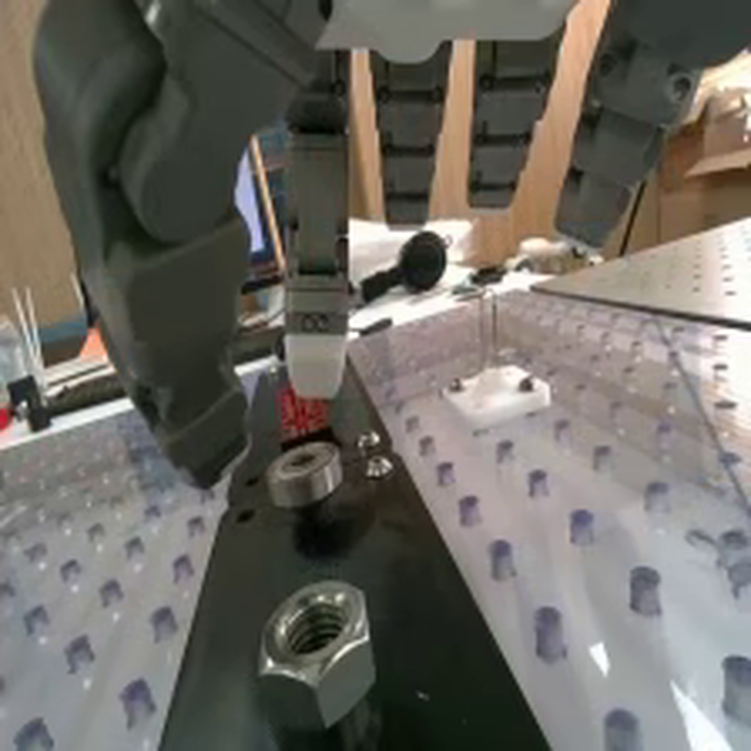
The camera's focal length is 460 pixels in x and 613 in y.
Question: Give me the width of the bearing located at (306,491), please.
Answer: 2.2 cm

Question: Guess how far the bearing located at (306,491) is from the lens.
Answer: 13.7 cm

